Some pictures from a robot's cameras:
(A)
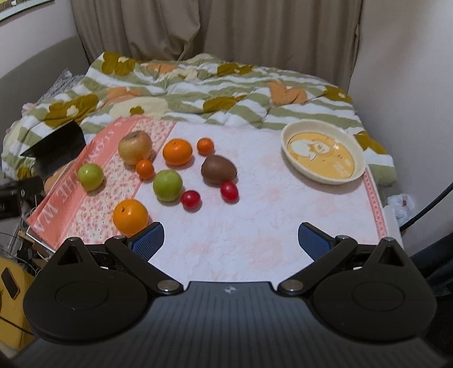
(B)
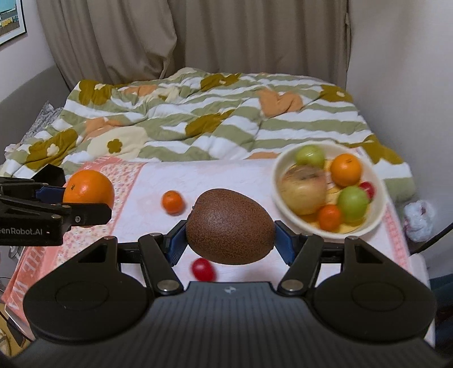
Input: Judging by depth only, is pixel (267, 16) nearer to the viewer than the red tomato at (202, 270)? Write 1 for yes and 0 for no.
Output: 0
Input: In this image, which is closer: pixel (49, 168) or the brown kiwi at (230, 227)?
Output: the brown kiwi at (230, 227)
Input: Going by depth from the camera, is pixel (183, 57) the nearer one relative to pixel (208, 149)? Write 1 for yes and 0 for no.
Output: 0
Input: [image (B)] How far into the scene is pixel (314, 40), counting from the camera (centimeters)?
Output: roughly 111.3 cm
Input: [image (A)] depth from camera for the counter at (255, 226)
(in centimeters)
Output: roughly 32.7 cm
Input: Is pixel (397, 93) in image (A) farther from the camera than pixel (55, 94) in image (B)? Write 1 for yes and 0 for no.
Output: 0
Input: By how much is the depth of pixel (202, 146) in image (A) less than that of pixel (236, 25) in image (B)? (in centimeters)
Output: 67.6 cm
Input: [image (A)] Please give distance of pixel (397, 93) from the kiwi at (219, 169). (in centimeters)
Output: roughly 98.5 cm
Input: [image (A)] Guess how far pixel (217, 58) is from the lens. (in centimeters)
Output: roughly 134.6 cm
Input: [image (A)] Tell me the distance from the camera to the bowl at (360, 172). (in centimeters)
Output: roughly 37.0 cm
